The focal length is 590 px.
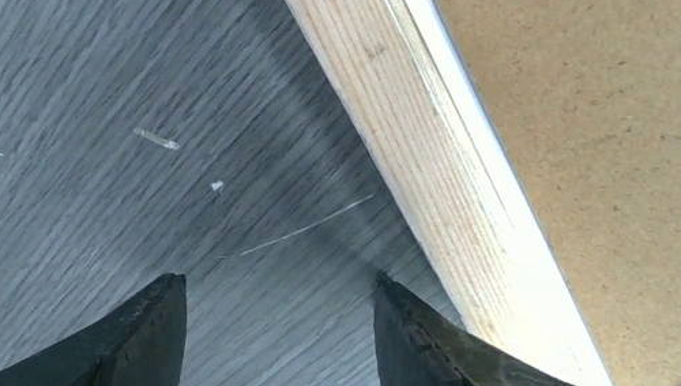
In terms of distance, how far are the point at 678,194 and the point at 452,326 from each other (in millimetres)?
64

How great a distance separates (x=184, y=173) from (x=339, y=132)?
3.8 cm

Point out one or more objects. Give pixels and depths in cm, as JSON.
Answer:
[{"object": "table", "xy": [277, 296], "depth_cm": 15.3}]

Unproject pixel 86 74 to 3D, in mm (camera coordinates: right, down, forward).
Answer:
(-57, -26, 128)

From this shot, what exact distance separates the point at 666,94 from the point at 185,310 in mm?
116

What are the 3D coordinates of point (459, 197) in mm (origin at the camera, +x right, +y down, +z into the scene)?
(24, 1, 124)

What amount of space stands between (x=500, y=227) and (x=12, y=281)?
0.127 meters

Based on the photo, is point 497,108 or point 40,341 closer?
point 497,108

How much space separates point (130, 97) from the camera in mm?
130

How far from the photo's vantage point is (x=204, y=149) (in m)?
0.135

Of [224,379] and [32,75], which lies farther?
[224,379]

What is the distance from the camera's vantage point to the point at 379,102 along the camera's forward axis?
0.380 ft

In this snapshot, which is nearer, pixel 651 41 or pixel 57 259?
pixel 651 41

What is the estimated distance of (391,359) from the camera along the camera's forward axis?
12.4 cm

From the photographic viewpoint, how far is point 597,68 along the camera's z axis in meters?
0.123

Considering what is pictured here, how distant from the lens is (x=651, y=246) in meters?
0.141

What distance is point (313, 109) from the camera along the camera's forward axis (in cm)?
13.1

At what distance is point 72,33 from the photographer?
124 mm
